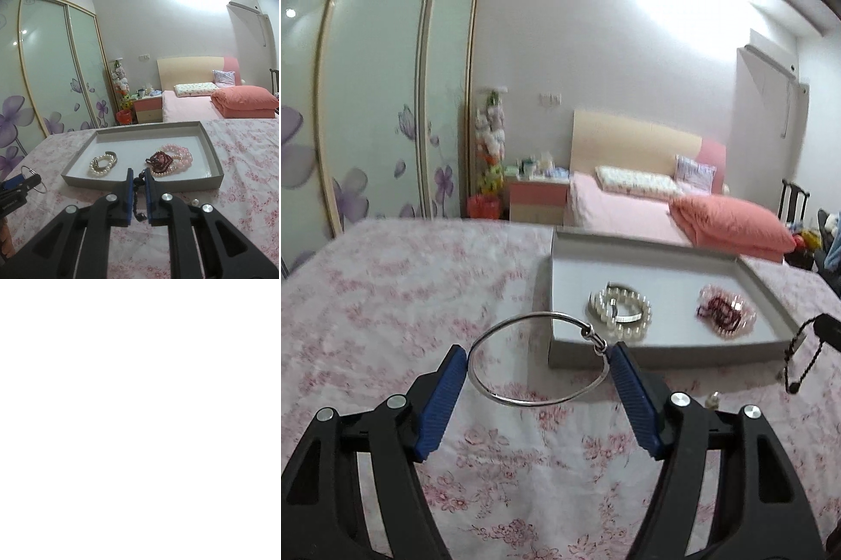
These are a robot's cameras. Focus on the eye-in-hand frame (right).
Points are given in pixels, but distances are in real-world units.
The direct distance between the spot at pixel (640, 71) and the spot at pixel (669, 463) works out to 254 cm.
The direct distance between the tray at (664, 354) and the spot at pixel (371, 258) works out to 40 cm.
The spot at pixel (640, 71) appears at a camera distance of 168 cm.
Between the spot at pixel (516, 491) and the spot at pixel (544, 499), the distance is 2 cm.
